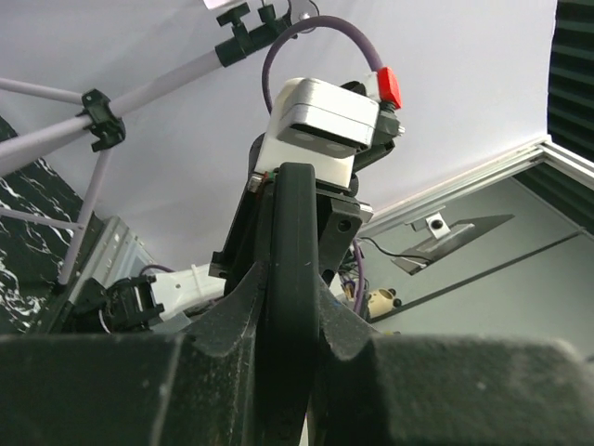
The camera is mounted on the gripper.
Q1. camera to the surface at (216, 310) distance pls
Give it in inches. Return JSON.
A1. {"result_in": 3.6}

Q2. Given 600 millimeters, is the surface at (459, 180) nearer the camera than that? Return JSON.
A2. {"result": false}

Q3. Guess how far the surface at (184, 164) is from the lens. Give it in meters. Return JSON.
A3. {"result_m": 0.735}

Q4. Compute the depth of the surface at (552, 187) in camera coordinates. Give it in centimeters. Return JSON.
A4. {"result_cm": 303.0}

